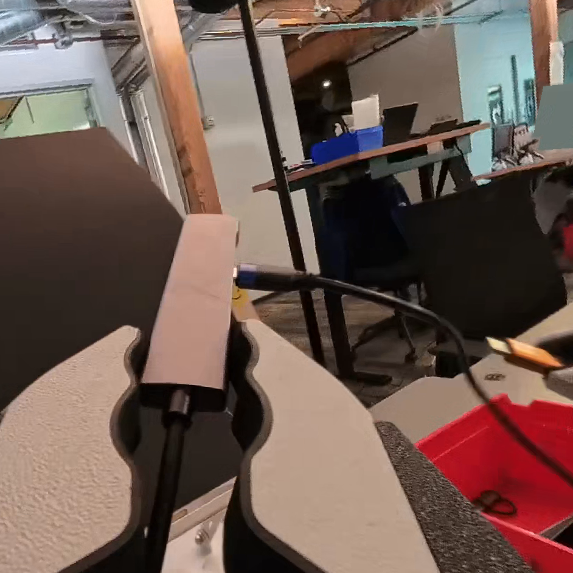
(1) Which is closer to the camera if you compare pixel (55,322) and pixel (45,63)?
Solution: pixel (55,322)
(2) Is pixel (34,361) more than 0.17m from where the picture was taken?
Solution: yes
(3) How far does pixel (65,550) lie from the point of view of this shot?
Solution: 0.058m
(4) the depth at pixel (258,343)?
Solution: 0.117m
